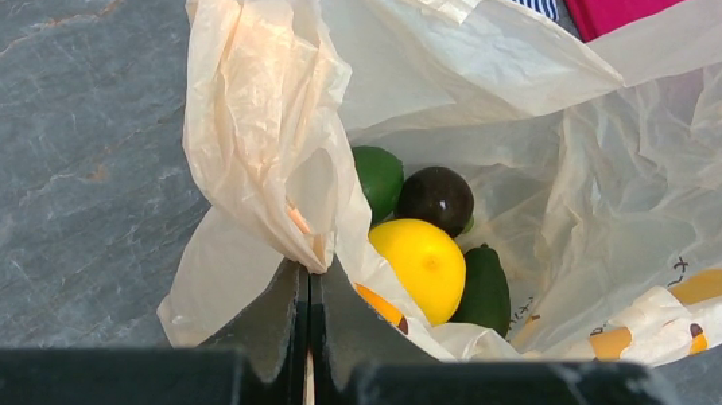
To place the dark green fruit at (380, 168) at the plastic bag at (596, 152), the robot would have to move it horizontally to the right in the image.
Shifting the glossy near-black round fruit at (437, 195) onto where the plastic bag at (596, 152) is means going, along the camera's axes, 8.2 centimeters right, 2.5 centimeters up and 4.6 centimeters back.
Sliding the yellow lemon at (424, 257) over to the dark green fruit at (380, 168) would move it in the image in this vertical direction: up.
